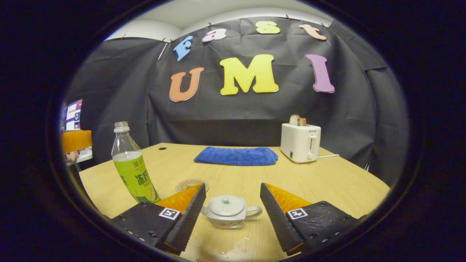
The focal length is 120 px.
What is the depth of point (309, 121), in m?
0.573
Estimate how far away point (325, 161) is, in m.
0.380
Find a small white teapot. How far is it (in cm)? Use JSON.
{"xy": [225, 211], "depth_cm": 11.9}
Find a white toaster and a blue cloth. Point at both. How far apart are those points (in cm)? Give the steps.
White toaster: pixel (300, 143), depth ≈ 39.9 cm
Blue cloth: pixel (246, 157), depth ≈ 48.9 cm
Offset in the image plane ≈ 21.5 cm
Depth offset = 48.9 - 39.9 = 9.0 cm
Straight-line distance = √(offset in the image plane² + depth offset²) = √(21.5² + 9.0²) = 23.3 cm
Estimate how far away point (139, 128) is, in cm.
78.7
